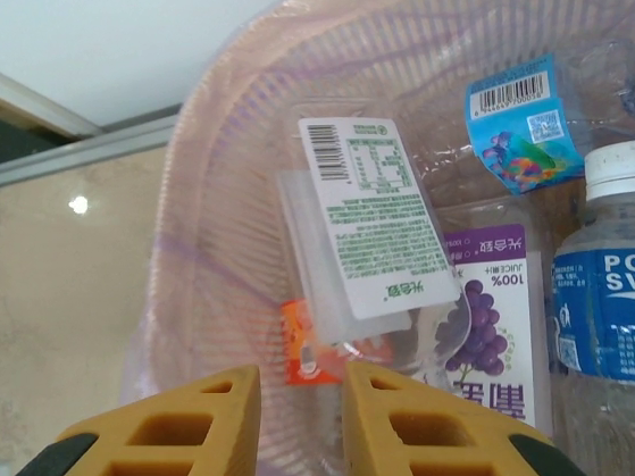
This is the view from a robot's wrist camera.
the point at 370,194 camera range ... 0.191 m
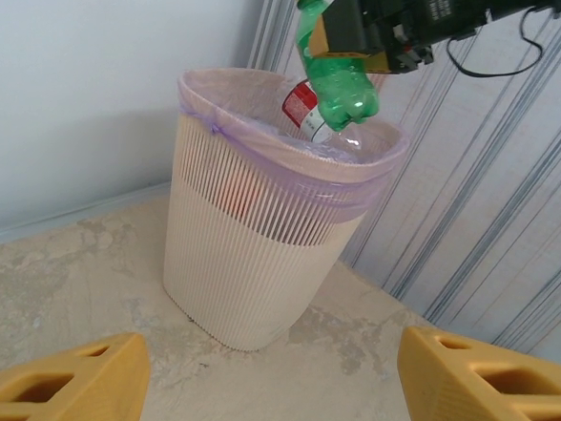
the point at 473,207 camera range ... 0.641 m
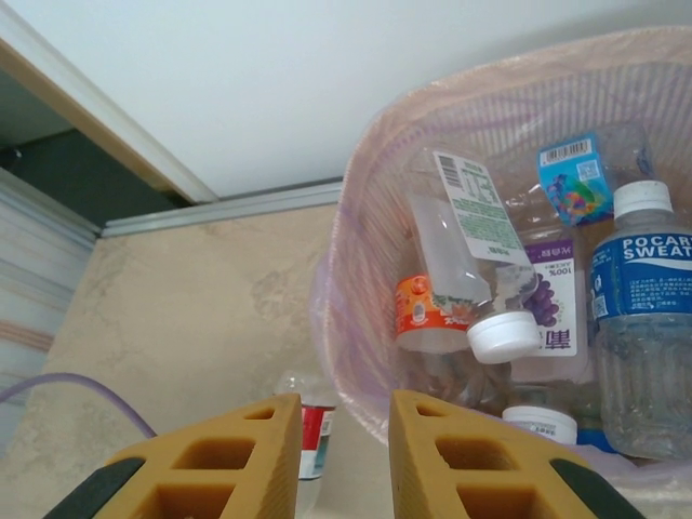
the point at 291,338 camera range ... 0.605 m
